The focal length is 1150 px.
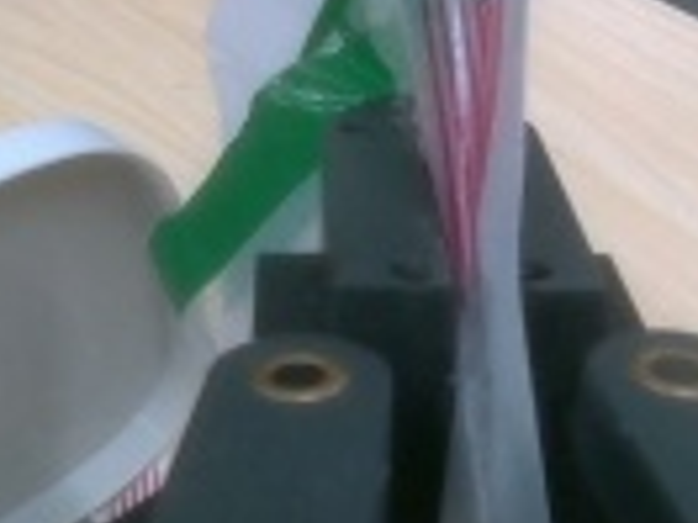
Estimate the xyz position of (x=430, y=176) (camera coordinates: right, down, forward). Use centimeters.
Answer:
(0.7, -0.7, 9.6)

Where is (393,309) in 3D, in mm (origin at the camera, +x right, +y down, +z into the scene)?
(3, 3, 83)

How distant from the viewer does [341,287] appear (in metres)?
0.084

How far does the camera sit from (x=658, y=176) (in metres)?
0.443

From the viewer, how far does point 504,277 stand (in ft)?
0.281

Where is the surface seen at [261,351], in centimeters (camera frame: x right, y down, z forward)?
(-0.6, 0.6, 7.7)

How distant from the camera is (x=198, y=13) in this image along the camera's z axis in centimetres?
51.4

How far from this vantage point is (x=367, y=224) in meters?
0.091

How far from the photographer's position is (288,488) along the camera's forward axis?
6.4 centimetres

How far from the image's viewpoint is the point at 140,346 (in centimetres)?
20.5

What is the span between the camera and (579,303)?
0.084 metres

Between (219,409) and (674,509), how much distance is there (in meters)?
0.026

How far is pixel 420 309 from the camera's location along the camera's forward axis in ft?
0.272
